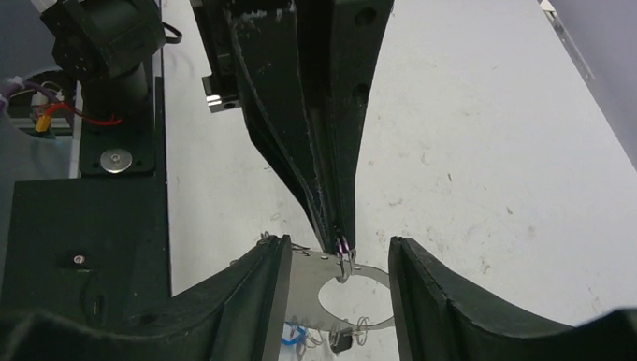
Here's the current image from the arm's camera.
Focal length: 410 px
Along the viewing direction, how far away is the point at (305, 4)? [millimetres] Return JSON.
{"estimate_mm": 139}
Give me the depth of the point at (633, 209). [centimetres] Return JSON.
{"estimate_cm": 58.0}
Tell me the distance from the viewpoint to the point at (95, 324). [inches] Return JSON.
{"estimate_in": 14.2}
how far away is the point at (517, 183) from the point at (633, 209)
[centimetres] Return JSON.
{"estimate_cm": 20.6}
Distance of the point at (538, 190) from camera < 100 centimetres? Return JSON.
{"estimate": true}
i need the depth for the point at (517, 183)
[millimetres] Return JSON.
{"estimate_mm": 553}
